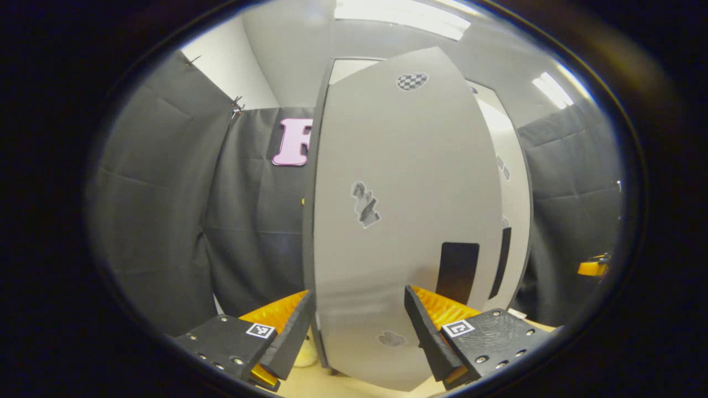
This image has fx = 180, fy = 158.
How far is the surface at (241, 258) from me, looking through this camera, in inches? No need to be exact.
27 inches
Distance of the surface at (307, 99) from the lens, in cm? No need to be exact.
232 centimeters
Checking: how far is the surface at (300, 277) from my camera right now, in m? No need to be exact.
0.74 meters
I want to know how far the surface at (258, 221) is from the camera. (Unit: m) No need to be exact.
0.76 meters
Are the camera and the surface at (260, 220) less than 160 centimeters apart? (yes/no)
yes
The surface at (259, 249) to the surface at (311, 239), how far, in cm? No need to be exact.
60 centimeters
